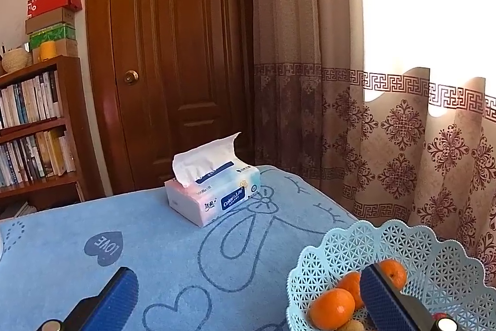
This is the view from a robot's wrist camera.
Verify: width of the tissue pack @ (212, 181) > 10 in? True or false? False
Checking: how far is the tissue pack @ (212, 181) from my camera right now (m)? 0.408 m
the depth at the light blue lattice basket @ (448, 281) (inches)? 9.3 in
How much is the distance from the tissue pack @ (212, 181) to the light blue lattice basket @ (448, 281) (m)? 0.343 m
